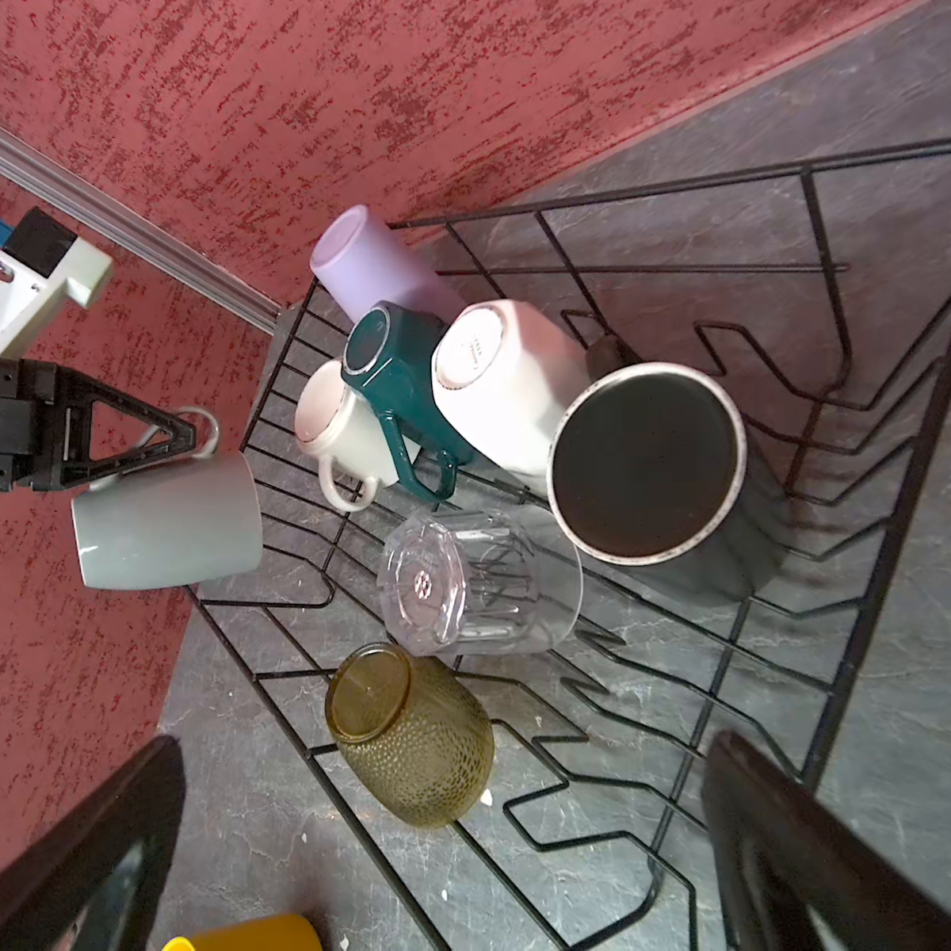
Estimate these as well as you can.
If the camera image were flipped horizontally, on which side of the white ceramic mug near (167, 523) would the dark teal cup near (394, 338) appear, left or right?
left
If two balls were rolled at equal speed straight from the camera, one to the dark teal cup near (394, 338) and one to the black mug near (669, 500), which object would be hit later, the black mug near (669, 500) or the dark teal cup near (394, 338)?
the dark teal cup
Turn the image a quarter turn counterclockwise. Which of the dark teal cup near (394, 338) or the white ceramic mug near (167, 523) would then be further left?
the dark teal cup
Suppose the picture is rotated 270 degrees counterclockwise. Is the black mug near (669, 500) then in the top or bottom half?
bottom
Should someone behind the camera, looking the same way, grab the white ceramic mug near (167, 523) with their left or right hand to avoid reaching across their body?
left
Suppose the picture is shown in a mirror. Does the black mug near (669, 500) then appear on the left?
yes
